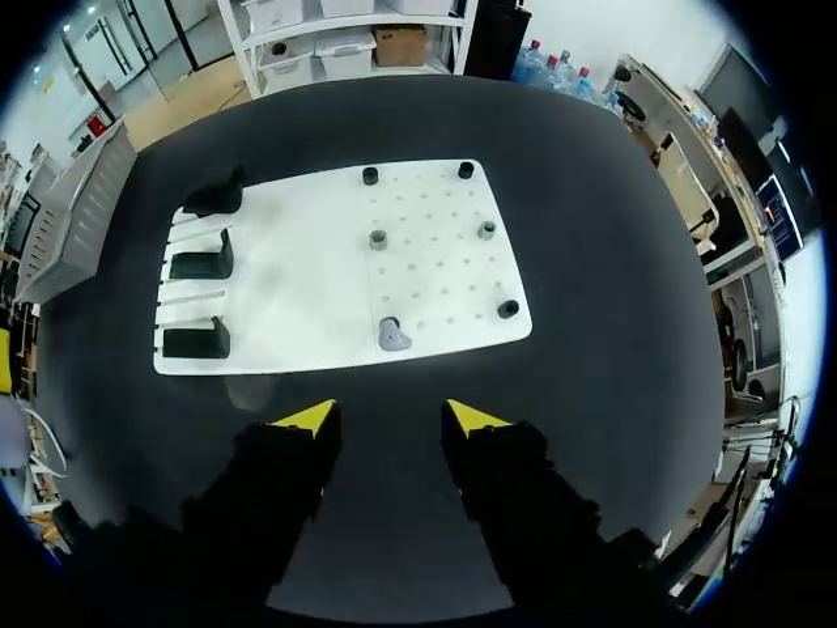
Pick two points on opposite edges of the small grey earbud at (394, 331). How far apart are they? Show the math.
True span ≈ 1.8 cm
Edge pixels: (394, 318), (394, 351)
Span in the image = 351 − 318 = 33 px
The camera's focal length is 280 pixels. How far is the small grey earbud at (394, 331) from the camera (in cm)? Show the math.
Depth = focal length × true span ÷ span in the image = 280 × 1.8 ÷ 33 = 15.3 cm
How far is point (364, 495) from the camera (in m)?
0.152
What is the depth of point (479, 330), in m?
0.179
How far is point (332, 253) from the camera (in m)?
0.189
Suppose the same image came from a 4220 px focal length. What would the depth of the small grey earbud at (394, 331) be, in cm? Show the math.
Depth = focal length × true span ÷ span in the image = 4220 × 1.8 ÷ 33 = 230.2 cm
